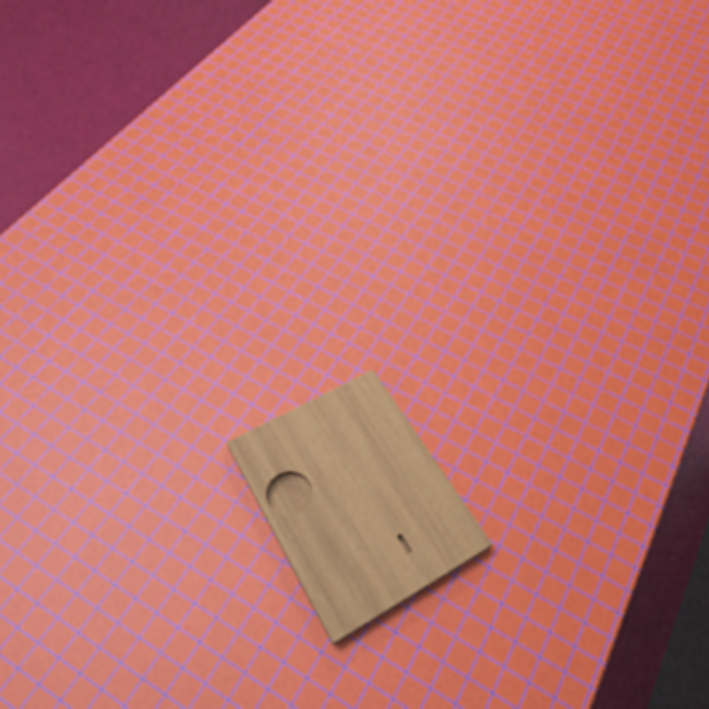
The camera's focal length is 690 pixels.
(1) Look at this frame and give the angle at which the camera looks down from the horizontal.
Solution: 59 deg
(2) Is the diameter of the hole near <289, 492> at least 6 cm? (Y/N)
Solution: N
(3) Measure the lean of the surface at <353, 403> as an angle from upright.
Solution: 90 deg
